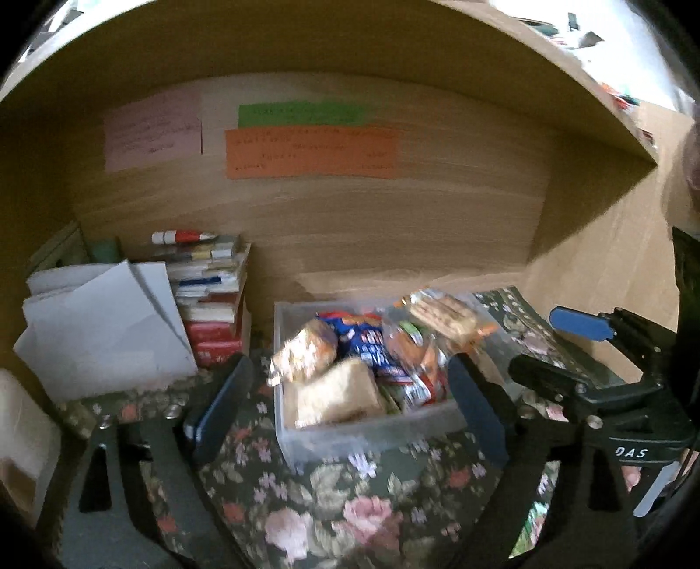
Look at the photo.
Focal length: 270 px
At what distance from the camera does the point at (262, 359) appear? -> Roughly 30.7 cm.
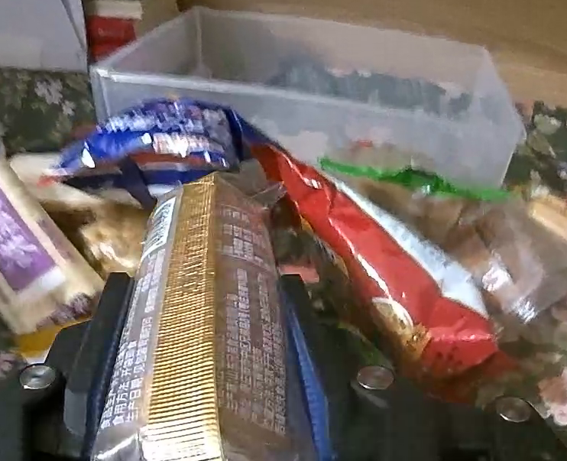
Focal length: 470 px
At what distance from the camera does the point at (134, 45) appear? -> Roughly 29.4 cm.
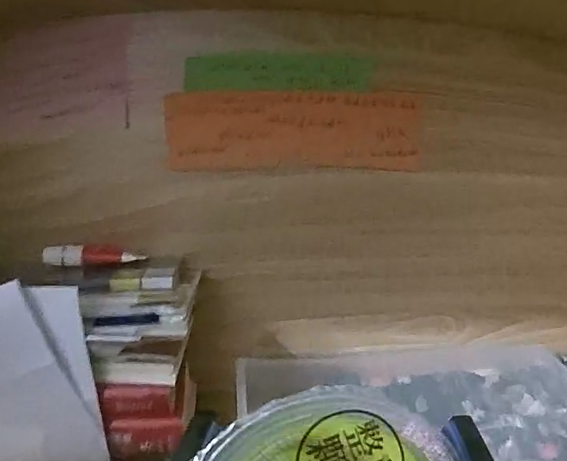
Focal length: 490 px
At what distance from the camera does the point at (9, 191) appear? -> Roughly 36.7 cm.
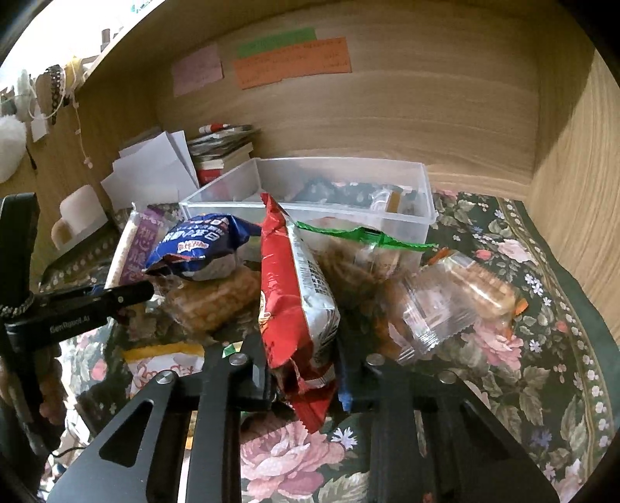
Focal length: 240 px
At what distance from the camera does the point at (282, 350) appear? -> Roughly 7.4 cm.
